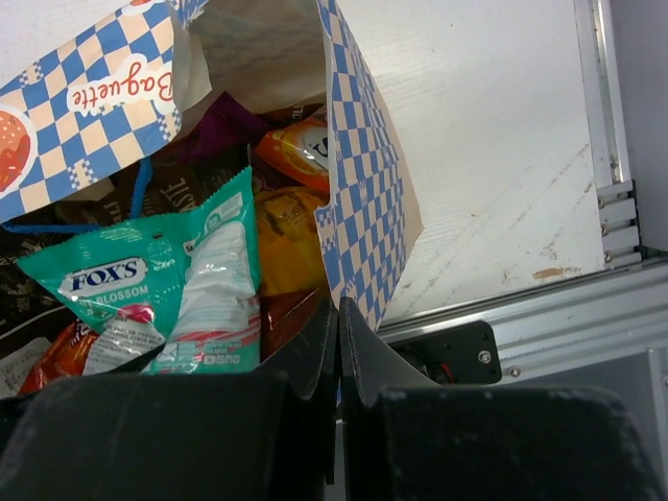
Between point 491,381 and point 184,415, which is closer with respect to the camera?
point 184,415

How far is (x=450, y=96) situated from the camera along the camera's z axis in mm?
388

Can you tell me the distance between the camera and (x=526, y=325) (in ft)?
1.390

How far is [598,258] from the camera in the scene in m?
0.414

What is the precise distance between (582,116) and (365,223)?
1.048ft

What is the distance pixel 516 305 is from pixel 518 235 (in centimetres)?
7.2

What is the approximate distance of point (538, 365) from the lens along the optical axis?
16.92 inches

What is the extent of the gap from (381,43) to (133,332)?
1.067 ft

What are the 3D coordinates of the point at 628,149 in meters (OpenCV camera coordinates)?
(0.286, -0.107, 0.405)

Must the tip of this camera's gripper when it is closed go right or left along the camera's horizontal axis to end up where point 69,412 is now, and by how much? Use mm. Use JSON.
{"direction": "left", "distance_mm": 20}

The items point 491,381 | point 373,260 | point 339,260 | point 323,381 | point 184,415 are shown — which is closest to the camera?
point 184,415

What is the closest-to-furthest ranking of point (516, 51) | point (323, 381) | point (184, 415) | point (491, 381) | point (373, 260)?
point (184, 415) → point (323, 381) → point (373, 260) → point (516, 51) → point (491, 381)

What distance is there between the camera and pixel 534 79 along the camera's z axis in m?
0.383

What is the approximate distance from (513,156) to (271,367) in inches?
15.01

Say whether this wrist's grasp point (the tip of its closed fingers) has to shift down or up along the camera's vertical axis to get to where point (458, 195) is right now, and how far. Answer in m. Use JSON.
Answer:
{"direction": "up", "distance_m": 0.079}

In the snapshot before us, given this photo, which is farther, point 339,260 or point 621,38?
point 621,38

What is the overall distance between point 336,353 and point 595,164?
406mm

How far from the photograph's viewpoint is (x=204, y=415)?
0.032 m

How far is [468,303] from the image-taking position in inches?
16.75

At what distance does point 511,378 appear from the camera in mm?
432

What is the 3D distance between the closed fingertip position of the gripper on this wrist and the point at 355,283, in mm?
20

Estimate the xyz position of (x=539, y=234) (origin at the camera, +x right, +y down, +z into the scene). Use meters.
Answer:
(0.198, -0.023, 0.411)

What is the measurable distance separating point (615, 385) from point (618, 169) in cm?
22.7

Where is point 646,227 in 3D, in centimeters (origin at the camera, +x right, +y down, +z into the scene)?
(30.9, -3.1, 41.2)

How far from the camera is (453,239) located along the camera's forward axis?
414 mm

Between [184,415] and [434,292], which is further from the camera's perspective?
[434,292]

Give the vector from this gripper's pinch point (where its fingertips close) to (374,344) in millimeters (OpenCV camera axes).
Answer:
(9, 3, -50)
